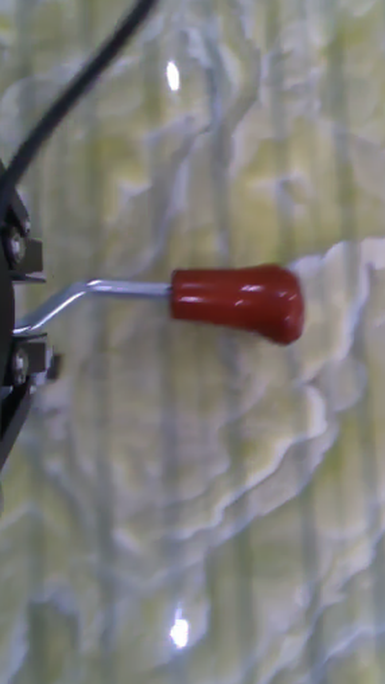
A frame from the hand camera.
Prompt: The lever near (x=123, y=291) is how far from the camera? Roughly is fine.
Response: 37 cm

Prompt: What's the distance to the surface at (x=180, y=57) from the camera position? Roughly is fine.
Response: 39 cm

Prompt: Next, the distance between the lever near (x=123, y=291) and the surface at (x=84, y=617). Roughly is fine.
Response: 19 cm

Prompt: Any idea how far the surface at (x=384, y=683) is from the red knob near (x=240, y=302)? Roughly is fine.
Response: 24 cm

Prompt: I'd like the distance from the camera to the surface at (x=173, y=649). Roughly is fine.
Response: 37 cm

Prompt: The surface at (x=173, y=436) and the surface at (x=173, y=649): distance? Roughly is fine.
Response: 12 cm

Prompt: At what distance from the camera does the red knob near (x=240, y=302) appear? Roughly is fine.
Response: 33 cm

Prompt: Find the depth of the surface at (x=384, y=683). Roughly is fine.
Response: 37 cm

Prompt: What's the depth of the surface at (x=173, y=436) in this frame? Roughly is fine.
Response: 37 cm

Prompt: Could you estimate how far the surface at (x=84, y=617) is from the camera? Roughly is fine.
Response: 37 cm

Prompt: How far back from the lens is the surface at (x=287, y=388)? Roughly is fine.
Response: 38 cm

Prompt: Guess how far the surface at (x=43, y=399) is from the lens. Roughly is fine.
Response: 37 cm

